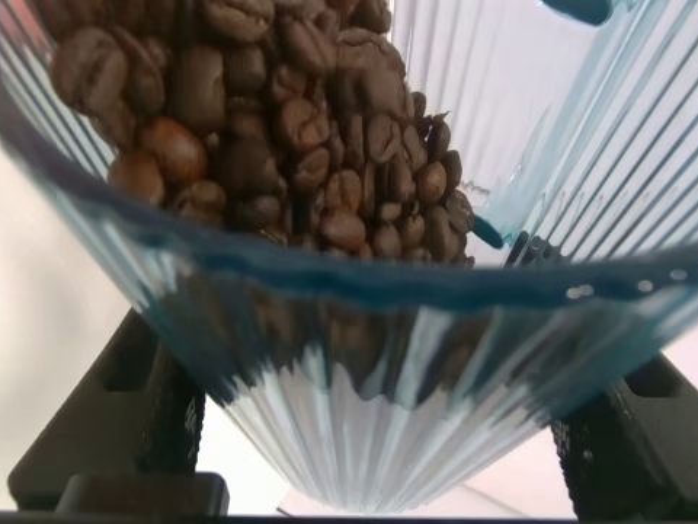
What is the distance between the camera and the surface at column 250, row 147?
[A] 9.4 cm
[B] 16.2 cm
[A] 9.4 cm
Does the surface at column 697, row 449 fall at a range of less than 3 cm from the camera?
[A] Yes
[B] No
[B] No
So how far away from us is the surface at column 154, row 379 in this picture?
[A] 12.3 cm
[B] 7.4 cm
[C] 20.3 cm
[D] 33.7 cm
[B] 7.4 cm
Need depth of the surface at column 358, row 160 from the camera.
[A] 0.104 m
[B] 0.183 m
[A] 0.104 m
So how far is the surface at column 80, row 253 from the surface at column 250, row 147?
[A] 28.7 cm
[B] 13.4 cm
[B] 13.4 cm
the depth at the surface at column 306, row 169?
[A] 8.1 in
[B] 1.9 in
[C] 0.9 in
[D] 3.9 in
[D] 3.9 in
